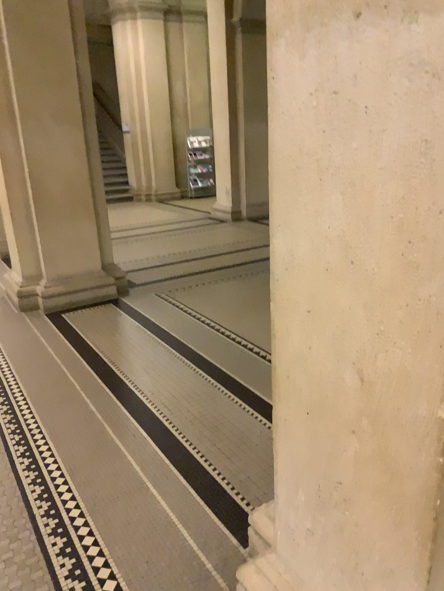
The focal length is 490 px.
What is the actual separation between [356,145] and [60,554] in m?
1.86

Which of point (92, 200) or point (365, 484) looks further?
point (92, 200)

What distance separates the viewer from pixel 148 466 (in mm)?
2398

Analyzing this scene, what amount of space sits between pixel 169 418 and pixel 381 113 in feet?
7.44

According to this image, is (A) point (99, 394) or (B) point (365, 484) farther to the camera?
(A) point (99, 394)

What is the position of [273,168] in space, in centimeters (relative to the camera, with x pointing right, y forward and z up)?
(12, 116, 28)

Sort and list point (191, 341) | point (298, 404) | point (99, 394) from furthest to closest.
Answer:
point (191, 341), point (99, 394), point (298, 404)

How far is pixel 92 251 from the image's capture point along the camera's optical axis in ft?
15.9

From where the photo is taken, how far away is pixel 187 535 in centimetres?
198

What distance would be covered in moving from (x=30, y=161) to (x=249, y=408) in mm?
3012

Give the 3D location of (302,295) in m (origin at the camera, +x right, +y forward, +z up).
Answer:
(0.20, 1.18, -0.02)

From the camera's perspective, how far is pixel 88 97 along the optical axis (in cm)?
453

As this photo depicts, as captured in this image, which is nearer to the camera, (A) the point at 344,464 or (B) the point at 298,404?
(A) the point at 344,464

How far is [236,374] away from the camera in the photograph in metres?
3.26

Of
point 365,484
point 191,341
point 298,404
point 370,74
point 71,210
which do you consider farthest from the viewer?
point 71,210

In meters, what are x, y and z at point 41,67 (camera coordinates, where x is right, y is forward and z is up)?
(-1.53, 4.19, 1.89)

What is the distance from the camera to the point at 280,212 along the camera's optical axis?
1.18 m

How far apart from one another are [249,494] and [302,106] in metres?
1.72

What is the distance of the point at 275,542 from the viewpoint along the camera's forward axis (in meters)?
1.57

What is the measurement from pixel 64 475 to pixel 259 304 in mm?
2438

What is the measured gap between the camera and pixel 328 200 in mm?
1036

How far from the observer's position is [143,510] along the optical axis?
2121 millimetres

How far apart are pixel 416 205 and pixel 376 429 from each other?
19.2 inches
